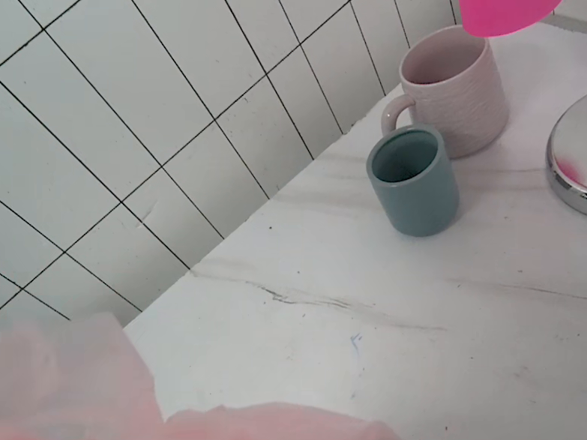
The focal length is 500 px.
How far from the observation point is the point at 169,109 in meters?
0.59

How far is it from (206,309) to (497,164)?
344 millimetres

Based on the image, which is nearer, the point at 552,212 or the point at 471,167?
the point at 552,212

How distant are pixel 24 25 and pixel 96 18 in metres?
0.06

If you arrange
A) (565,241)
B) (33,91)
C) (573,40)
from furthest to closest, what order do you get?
1. (573,40)
2. (33,91)
3. (565,241)

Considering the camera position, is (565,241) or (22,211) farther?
(22,211)

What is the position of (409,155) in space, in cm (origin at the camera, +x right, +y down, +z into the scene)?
(11.5, -5.6, 49.1)

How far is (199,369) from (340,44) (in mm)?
411

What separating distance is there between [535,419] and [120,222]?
0.48 metres

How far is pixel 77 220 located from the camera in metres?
0.59

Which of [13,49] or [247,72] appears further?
[247,72]

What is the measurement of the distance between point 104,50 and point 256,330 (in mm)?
296

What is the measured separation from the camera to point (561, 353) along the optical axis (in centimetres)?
35.1

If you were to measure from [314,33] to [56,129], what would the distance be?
12.04 inches

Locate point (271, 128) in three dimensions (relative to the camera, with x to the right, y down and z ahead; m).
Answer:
(-0.024, -0.103, 0.665)

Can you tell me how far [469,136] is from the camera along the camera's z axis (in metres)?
0.51

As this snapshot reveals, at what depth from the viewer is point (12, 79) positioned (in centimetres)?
51.3

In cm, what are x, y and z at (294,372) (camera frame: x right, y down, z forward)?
(0.2, 13.4, 45.9)

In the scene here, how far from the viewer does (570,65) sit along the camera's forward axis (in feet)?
1.77

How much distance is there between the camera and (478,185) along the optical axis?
495mm

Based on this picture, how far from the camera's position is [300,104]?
67.3 centimetres

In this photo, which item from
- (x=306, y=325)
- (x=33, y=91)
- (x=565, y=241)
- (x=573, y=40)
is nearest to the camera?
(x=565, y=241)

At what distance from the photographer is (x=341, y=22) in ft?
2.16
